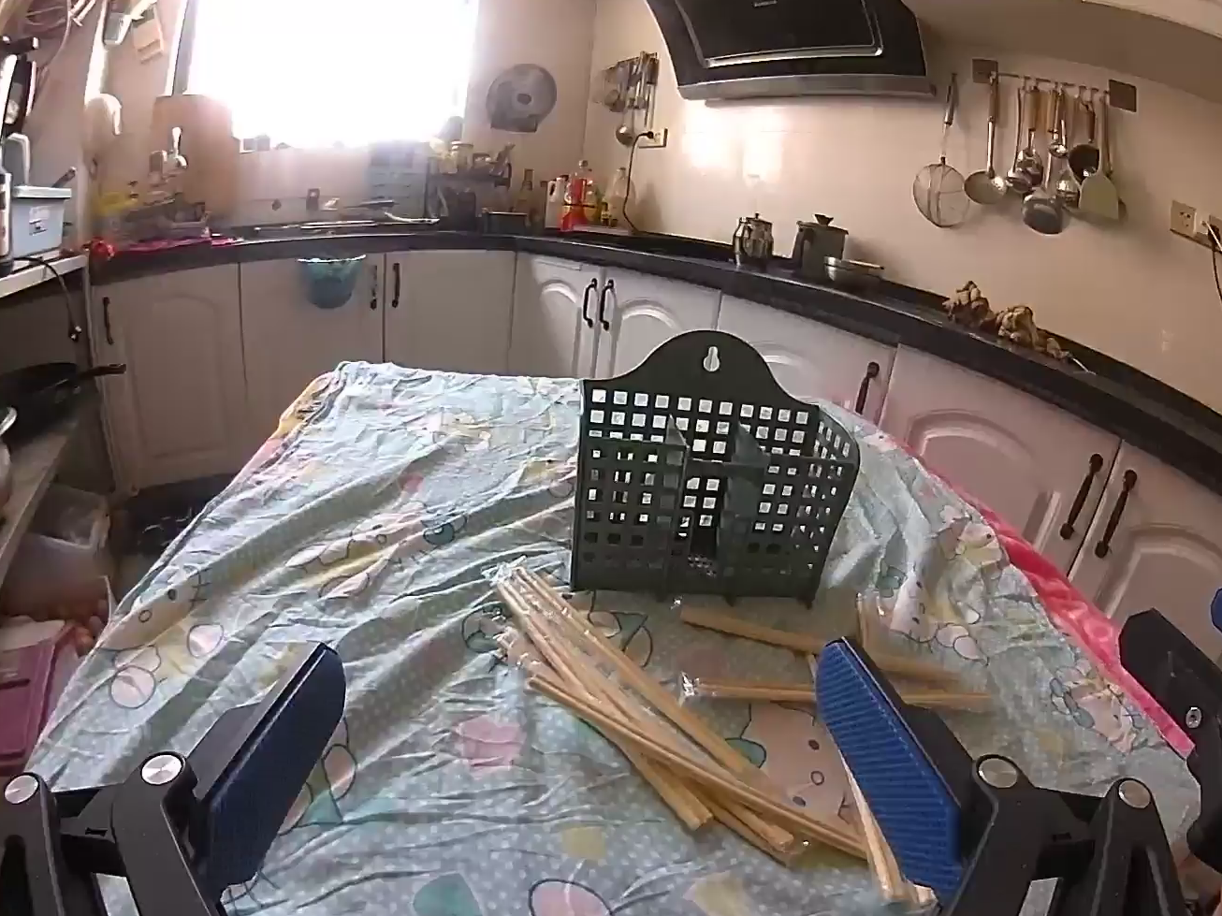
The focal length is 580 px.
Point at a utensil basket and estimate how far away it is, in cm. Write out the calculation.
Location: (714, 484)
Edges: (710, 593), (726, 334)
Apparent size = √((726 − 710)² + (593 − 334)²) = 259 px
Real size ≈ 17.4 cm
Depth = focal length × real size / apparent size = 580 × 17.4 / 259 = 39.0 cm
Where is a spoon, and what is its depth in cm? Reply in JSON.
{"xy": [984, 188], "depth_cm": 92.8}
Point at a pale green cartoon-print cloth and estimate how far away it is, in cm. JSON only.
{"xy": [475, 884], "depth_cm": 18.5}
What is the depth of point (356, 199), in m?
1.76
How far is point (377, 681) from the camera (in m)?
0.27
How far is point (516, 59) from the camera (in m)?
1.80
